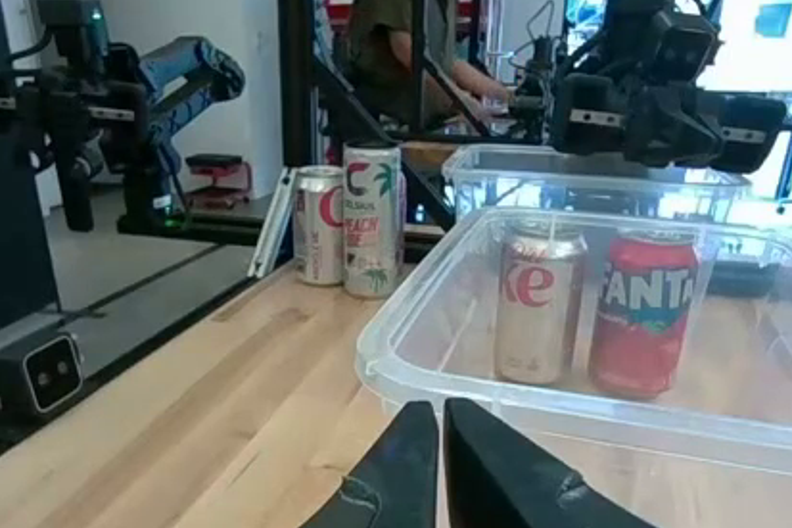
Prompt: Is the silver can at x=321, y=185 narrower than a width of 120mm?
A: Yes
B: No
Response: A

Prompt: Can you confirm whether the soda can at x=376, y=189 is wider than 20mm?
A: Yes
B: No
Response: A

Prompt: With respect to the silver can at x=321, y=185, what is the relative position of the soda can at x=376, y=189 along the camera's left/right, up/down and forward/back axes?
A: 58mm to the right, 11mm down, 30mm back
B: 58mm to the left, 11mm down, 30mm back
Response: A

